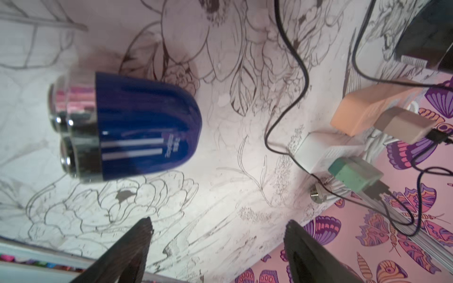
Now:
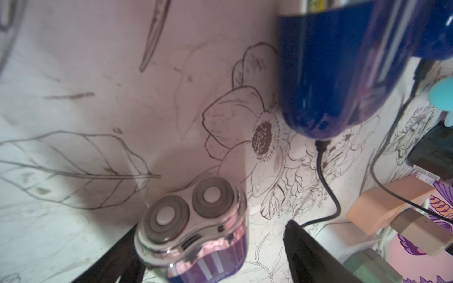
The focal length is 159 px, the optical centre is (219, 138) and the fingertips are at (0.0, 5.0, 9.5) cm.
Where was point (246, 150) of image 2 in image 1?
[190, 1]
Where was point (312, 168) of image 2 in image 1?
[282, 47]
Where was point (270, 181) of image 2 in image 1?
[233, 58]
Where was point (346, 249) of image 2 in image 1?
[328, 149]
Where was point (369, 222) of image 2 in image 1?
[351, 122]
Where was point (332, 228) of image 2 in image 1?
[316, 137]
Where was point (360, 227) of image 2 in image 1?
[343, 130]
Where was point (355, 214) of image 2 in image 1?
[338, 118]
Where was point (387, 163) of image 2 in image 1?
[372, 54]
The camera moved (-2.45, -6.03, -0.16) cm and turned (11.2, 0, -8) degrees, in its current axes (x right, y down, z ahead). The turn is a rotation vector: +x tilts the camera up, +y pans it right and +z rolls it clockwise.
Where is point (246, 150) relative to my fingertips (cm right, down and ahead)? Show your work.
In image 1: (190, 1)
Lens distortion: small
With the camera's turn undone = (190, 1) rotated by (-11.2, 0, 8) degrees = (209, 46)
Parallax in y = 46 - 150 = -104 px
Pixels from centre = 46 - 138 = -92 px
Depth = (focal length * move down - pixels from centre * move ahead) / parallax = (159 * (-6.03) - (-92) * (-0.16)) / (-104) = (-958.77 - 14.72) / (-104) = -973.49 / (-104) = 9.4 cm
Right of the camera = (x - centre x) * depth / focal length = (246 - 219) * 9.4 / 159 = 1.6 cm
Down from the camera = (y - centre y) * depth / focal length = (150 - 138) * 9.4 / 159 = 0.7 cm
Offset = (right, down, depth) - fingertips = (1.6, 0.7, 9.4) - (0.0, 5.0, 9.5) = (1.6, -4.3, -0.1) cm
Would the fingertips close on that exact spot? no
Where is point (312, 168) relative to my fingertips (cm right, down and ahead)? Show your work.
In image 1: (282, 47)
Lens distortion: small, but non-square pixels can throw off triangulation
Depth: about 14.1 cm
Right of the camera: about 8.3 cm
Down from the camera: about 2.5 cm
Offset = (right, down, depth) - fingertips = (8.3, 2.5, 14.1) - (0.0, 5.0, 9.5) = (8.3, -2.5, 4.6) cm
Would the fingertips close on that exact spot? no
